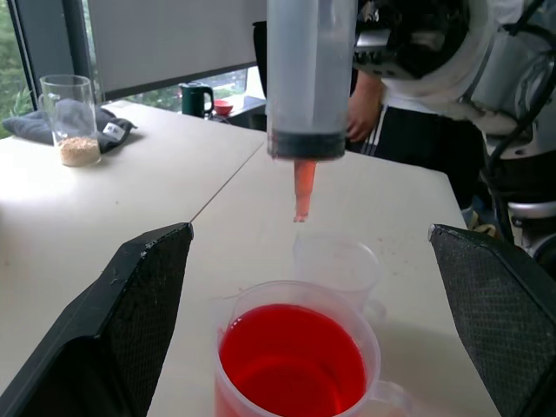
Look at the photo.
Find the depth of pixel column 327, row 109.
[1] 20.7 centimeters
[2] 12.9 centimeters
2
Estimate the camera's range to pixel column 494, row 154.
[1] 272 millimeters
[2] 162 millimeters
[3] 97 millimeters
1
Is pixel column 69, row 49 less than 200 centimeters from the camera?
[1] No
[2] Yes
2
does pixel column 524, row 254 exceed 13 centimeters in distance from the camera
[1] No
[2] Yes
1
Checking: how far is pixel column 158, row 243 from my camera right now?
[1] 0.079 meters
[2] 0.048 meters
1
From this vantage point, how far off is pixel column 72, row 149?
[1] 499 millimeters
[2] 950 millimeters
1
